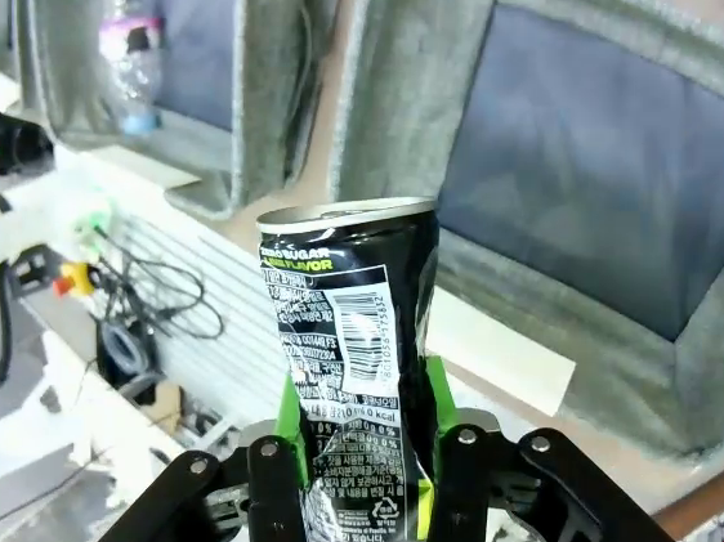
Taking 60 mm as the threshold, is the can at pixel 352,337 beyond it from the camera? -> yep
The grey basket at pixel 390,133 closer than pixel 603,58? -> nope
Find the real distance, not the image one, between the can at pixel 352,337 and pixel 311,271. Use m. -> about 0.018 m
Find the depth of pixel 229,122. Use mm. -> about 394 mm
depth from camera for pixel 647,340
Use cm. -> about 29.0 cm
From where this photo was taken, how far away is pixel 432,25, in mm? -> about 251 mm
